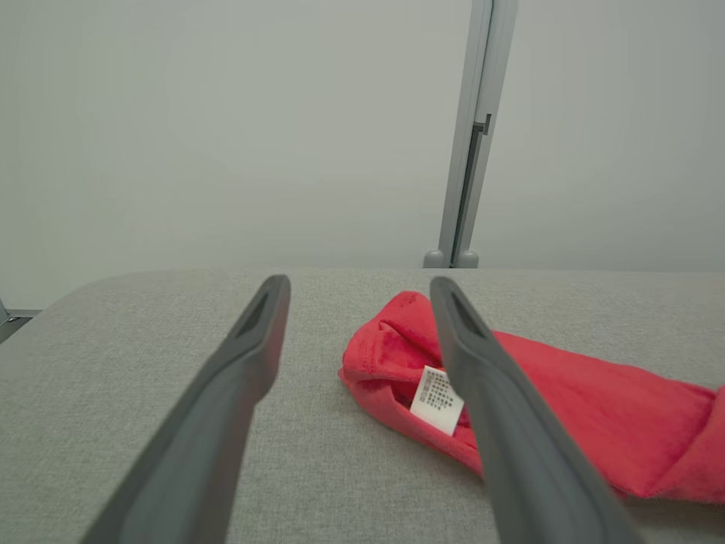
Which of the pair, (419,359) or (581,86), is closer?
(419,359)

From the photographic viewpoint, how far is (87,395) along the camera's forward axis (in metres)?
0.262

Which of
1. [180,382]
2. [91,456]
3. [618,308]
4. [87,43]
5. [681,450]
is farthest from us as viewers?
[87,43]

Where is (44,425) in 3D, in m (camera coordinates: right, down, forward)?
(-0.207, 0.100, 0.241)

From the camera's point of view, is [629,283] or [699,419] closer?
[699,419]

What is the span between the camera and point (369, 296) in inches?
14.62

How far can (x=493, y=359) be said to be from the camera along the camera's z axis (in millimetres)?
74

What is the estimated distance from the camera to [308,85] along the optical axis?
589 mm

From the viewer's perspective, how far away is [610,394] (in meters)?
0.195

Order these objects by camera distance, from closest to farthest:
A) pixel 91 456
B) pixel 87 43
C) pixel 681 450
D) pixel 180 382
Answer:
pixel 681 450, pixel 91 456, pixel 180 382, pixel 87 43

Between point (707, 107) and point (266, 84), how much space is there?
2.451 ft

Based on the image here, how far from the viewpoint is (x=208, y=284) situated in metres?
0.405

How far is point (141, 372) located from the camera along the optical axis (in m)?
0.280

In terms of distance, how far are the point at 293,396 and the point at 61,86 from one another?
67.8 centimetres

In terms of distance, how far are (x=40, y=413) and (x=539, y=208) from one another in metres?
0.742

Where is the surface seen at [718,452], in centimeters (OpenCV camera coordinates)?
(16.1, 8.2, 15.8)

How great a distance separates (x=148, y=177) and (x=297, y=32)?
0.364 meters

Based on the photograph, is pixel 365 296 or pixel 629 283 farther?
pixel 629 283

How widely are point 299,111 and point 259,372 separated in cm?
60.9

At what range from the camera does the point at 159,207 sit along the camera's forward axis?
0.696m

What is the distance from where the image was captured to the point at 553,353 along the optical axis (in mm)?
242

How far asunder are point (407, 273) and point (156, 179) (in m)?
0.517

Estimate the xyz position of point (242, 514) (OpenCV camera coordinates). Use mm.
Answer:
(-62, 125, 193)
